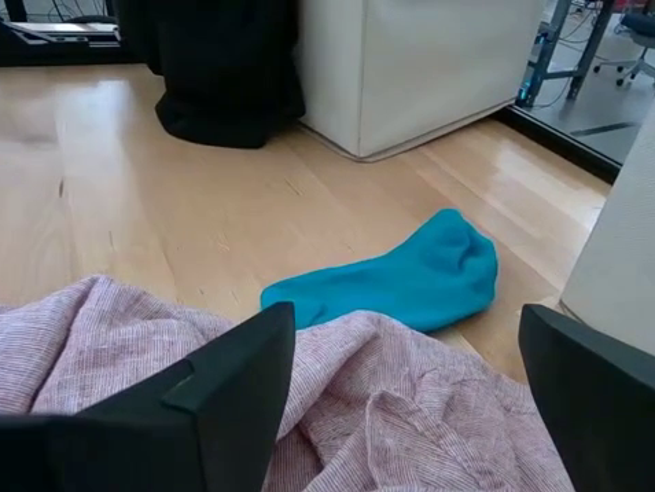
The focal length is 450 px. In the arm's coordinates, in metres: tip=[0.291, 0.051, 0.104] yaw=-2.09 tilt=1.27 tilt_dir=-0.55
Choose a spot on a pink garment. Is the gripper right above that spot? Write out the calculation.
Pink garment: pixel (407, 421)
Spot straight below the gripper: (388, 470)
Error right in the picture ≈ 0.008 m
Error up in the picture ≈ 0.020 m
Picture right, in the arm's axes = (cos(yaw), sin(yaw)) = (cos(-2.09), sin(-2.09)) = (-0.496, -0.868)
Picture up, in the arm's axes = (-sin(yaw), cos(yaw)) = (0.868, -0.496)
Move = error right × picture right + error up × picture up = 0.008 × (-0.496, -0.868) + 0.020 × (0.868, -0.496) = (0.013, -0.017) m
New position = tip + move = (0.291, 0.051) + (0.013, -0.017) = (0.304, 0.034) m
Length of the move = √(0.013² + (-0.017)²) = 0.021 m
Lined up (within 0.02 m)? 0.021 ≥ 0.02, so no
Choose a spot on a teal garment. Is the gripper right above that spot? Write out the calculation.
Teal garment: pixel (424, 283)
Spot straight below the gripper: (388, 470)
Error right in the picture ≈ 0.032 m
Error up in the picture ≈ 0.145 m
Picture right, in the arm's axes = (cos(yaw), sin(yaw)) = (cos(-2.09), sin(-2.09)) = (-0.496, -0.868)
Picture up, in the arm's axes = (-sin(yaw), cos(yaw)) = (0.868, -0.496)
Move = error right × picture right + error up × picture up = 0.032 × (-0.496, -0.868) + 0.145 × (0.868, -0.496) = (0.110, -0.100) m
New position = tip + move = (0.291, 0.051) + (0.110, -0.100) = (0.401, -0.049) m
Length of the move = √(0.110² + (-0.100)²) = 0.149 m
Lined up (within 0.02 m)? 0.149 ≥ 0.02, so no
